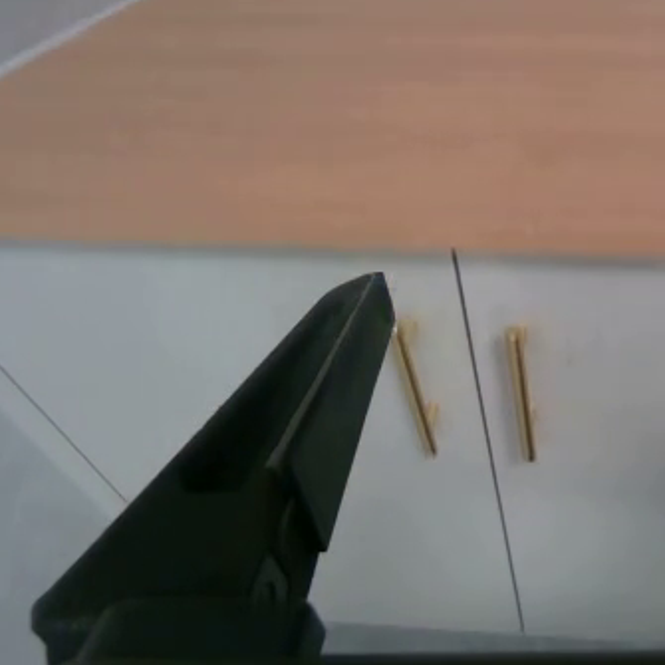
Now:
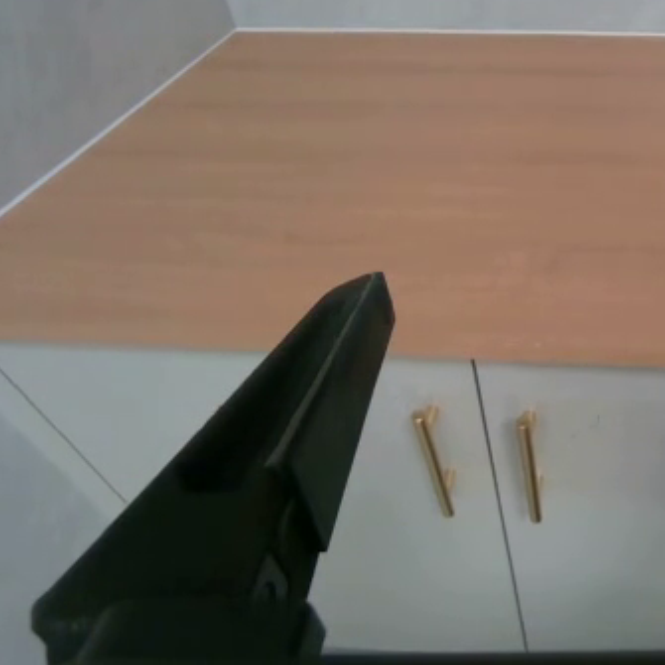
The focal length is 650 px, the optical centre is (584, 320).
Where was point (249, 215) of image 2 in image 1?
[207, 115]
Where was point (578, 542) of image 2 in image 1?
[579, 492]
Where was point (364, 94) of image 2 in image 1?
[343, 9]
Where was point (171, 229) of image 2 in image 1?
[119, 128]
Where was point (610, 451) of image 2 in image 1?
[613, 375]
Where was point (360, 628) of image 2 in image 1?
[348, 599]
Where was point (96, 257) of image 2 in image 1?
[30, 154]
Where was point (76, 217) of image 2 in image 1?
[13, 118]
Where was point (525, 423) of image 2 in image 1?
[515, 342]
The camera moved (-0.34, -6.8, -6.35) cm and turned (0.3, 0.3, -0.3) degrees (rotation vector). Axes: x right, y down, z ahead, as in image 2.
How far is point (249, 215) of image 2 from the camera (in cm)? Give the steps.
In image 1: (207, 115)
Lens distortion: small
With the camera's turn undone = (207, 115) rotated by (-0.3, -0.3, 0.3) degrees = (204, 116)
Parallax in y = 116 − 215 = -99 px
Pixels from centre = 116 − 320 = -204 px
Depth = (focal length × move down − pixels from centre × move ahead) / parallax = (650 × (-6.8) − (-204) × (-6.35)) / (-99) = (-4420 − 1295.4) / (-99) = -5715.4 / (-99) = 57.7 cm
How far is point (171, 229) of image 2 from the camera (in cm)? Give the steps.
In image 1: (119, 128)
Lens distortion: too large to triangulate
Depth by eye ≈ 55.2 cm
